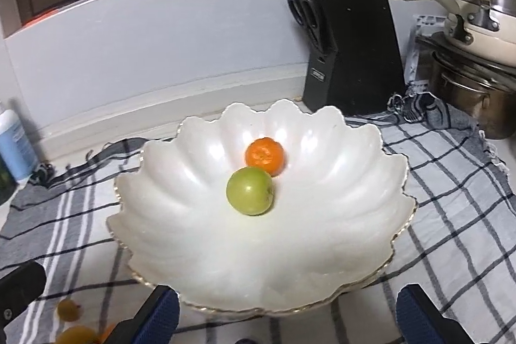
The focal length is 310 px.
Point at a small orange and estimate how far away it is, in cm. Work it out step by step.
Position in the image: (264, 157)
Edge pixels: (247, 147), (285, 163)
Span in pixels = √((285 − 247)² + (163 − 147)²) = 41 px
Actual span ≈ 4.8 cm
Depth = focal length × actual span ÷ span in pixels = 310 × 4.8 ÷ 41 = 36.3 cm
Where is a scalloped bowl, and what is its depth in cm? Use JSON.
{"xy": [163, 204], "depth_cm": 31.8}
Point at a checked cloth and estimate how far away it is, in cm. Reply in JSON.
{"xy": [458, 239], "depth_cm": 29.8}
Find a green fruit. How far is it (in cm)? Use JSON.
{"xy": [249, 191], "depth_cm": 29.7}
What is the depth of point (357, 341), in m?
0.228
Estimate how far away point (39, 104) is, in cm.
39.0
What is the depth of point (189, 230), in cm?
31.3
